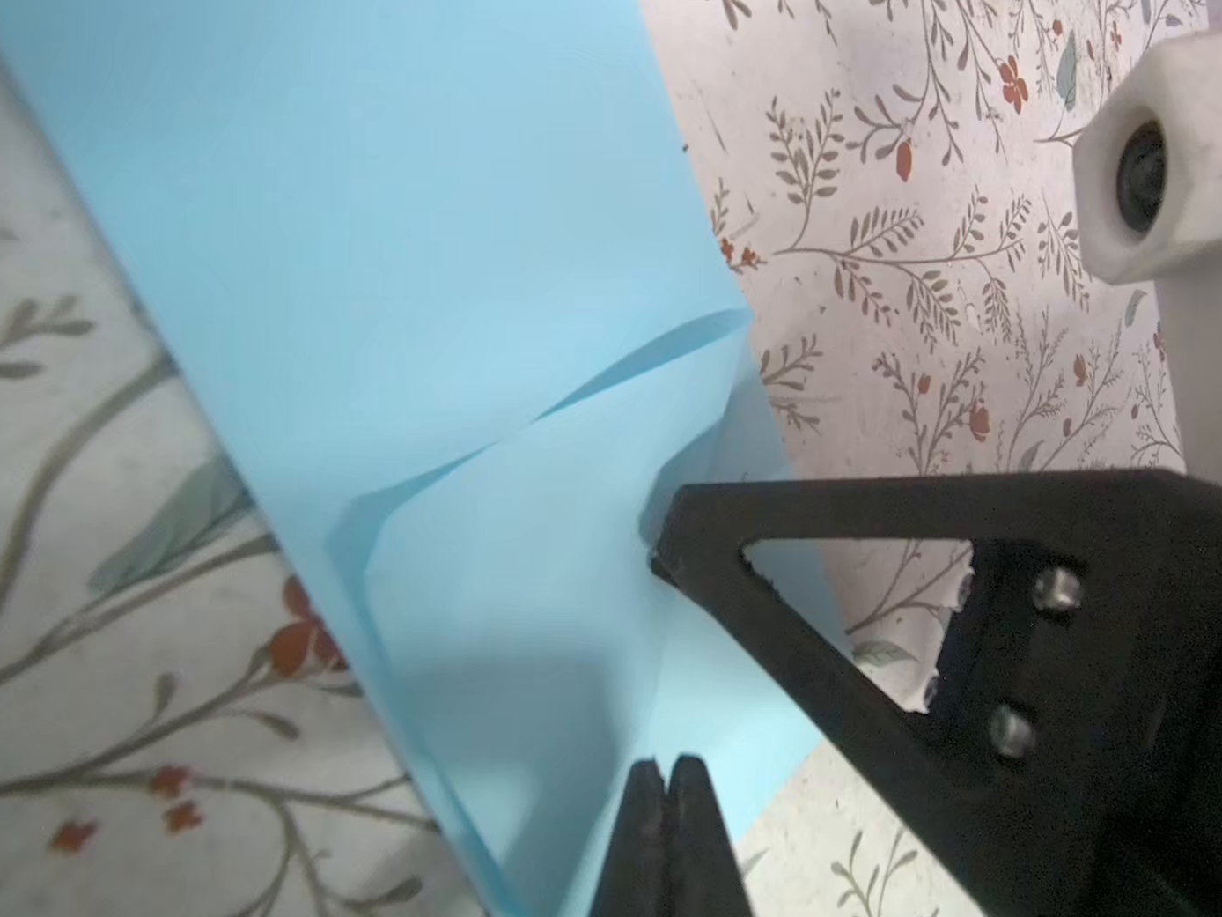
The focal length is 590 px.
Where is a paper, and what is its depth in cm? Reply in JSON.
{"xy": [360, 129], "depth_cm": 8.8}
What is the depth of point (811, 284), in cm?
14.9
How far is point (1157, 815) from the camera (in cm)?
8.0
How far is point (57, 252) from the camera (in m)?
0.072
